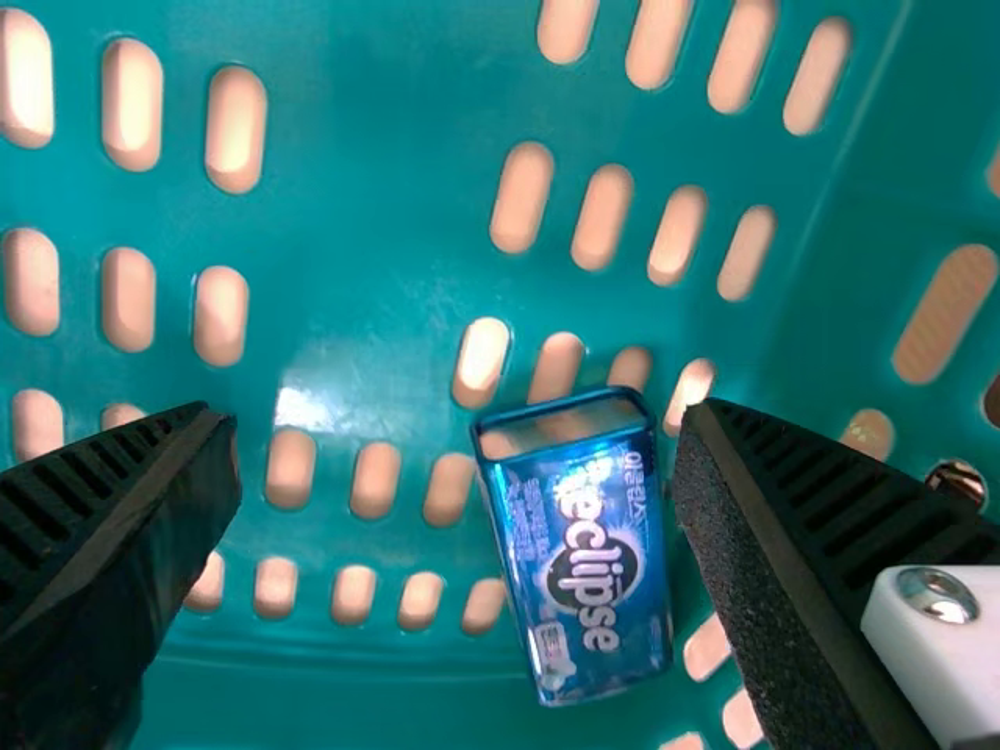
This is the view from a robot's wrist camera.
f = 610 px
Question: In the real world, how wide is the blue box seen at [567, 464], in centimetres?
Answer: 3.7 centimetres

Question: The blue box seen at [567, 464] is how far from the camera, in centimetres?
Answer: 12.9 centimetres

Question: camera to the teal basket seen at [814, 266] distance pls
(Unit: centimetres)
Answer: 13.8 centimetres

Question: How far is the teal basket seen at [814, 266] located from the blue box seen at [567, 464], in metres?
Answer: 0.073 metres

